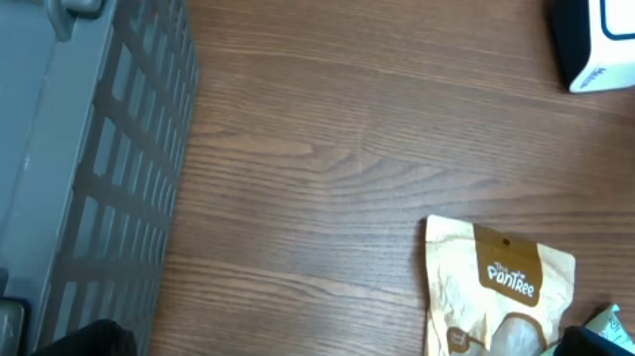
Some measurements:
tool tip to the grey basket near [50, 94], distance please Approximately 13.8 cm.
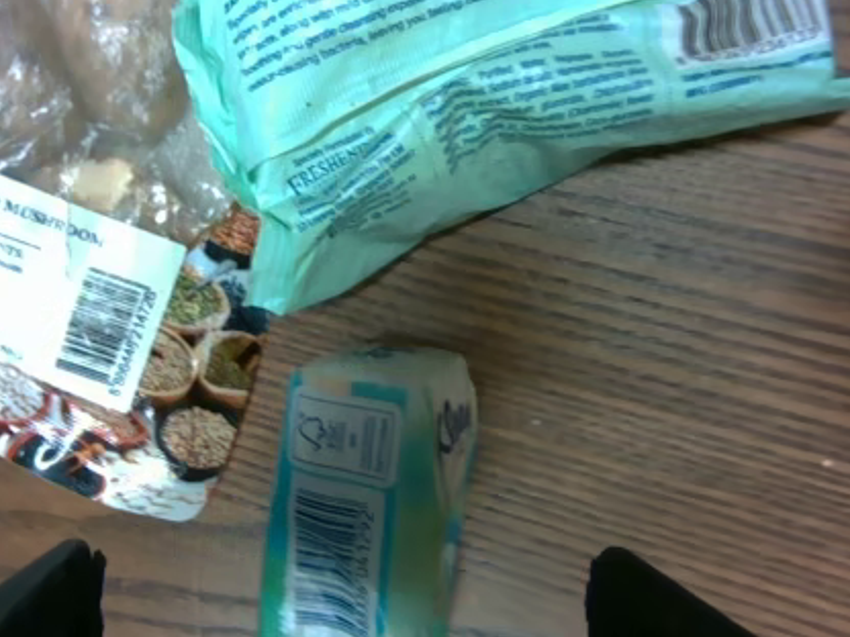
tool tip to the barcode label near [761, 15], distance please Approximately 11.9 cm.
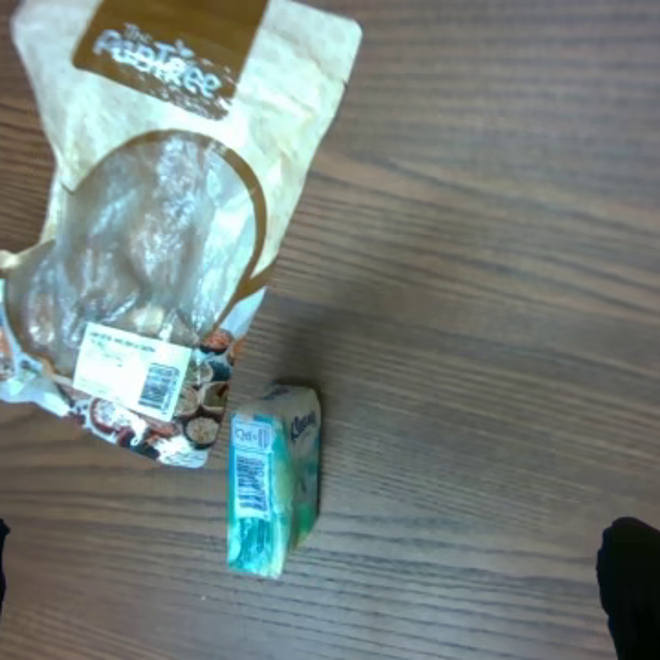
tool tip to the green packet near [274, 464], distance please Approximately 15.3 cm.
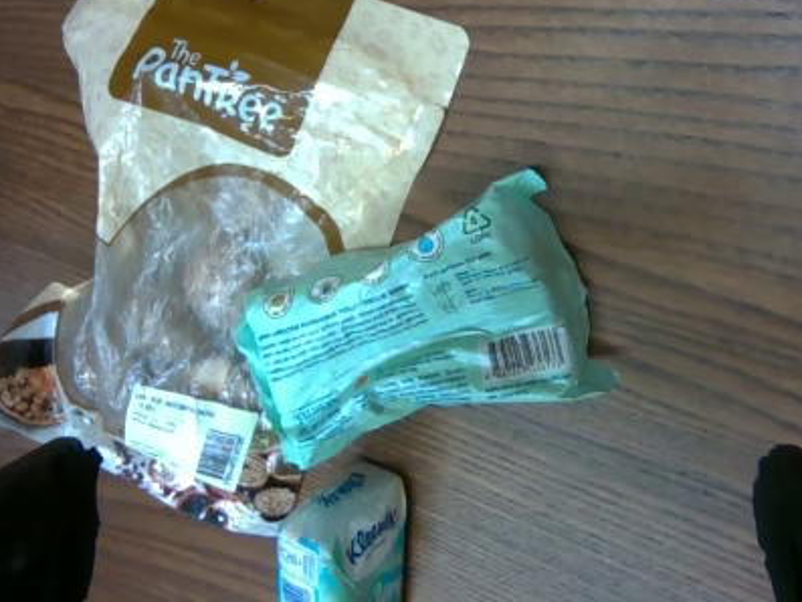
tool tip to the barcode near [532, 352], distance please Approximately 12.1 cm.
